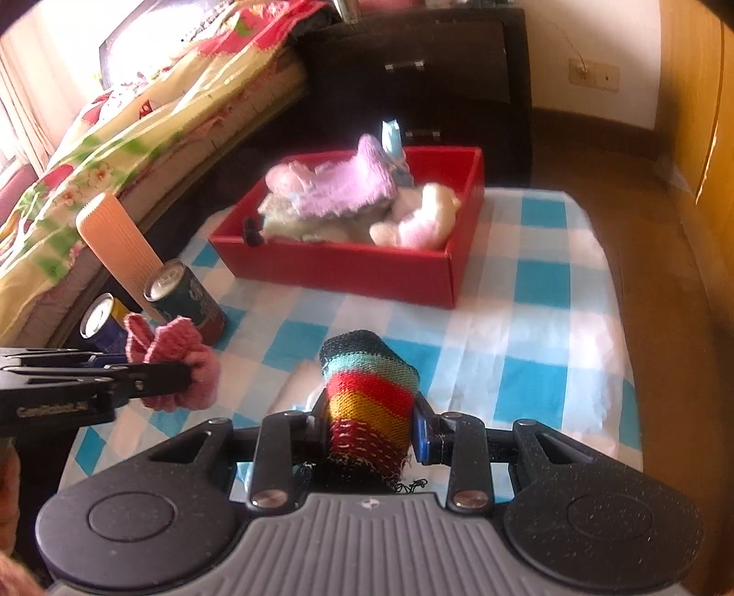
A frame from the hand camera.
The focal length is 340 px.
The checked worktop at (542,330) and the rainbow-striped knit sock at (369,390) sit about 21.4 centimetres from each other.
The width of the rainbow-striped knit sock is 3.0 centimetres.
